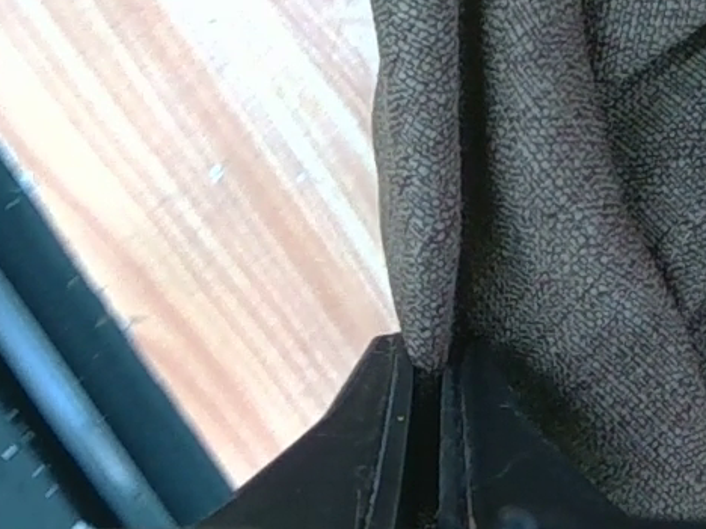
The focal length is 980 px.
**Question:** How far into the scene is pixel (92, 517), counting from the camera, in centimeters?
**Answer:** About 21.6 centimeters.

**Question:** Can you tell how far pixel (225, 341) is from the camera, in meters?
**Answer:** About 0.186 meters.

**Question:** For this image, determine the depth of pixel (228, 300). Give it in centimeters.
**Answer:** About 18.3 centimeters.

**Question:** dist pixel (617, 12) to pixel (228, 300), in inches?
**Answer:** About 3.5 inches.

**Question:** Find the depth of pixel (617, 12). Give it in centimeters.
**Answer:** About 12.8 centimeters.

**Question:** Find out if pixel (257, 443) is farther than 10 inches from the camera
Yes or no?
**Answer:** No.

